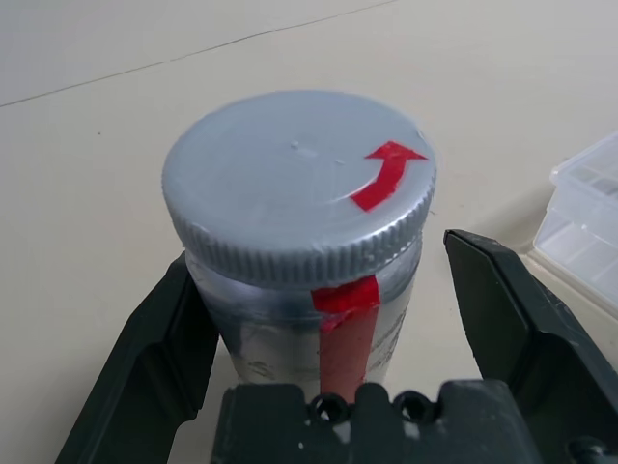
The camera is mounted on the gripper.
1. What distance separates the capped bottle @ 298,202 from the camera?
Its depth is about 6.8 cm.
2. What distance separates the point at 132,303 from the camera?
Its depth is about 18.6 cm.
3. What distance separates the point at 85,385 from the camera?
Its depth is about 15.8 cm.
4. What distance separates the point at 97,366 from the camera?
Its depth is about 16.4 cm.
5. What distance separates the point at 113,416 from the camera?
Its depth is about 6.6 cm.
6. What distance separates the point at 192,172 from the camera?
Its depth is about 7.3 cm.
